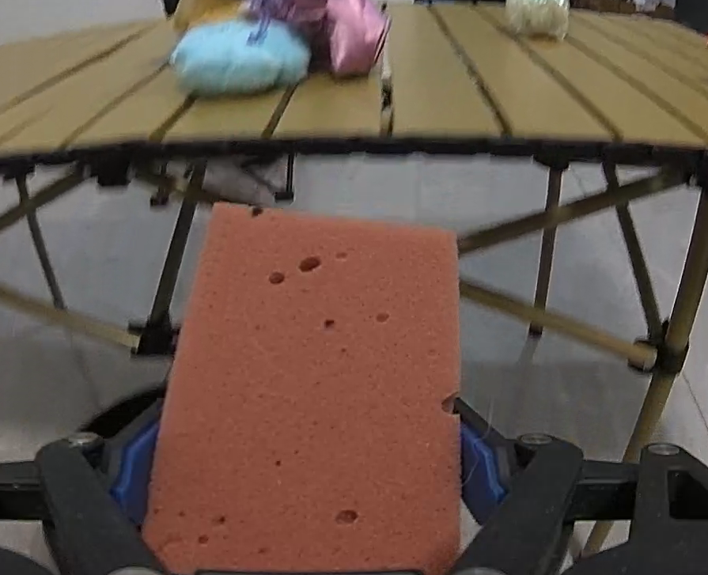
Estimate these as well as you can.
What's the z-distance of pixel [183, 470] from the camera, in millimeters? About 112 mm.
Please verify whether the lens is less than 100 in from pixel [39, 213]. yes
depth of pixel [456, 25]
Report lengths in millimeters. 553 mm.
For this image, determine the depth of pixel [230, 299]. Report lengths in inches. Roughly 5.2 in from the viewpoint.
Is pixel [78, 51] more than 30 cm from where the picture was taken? yes
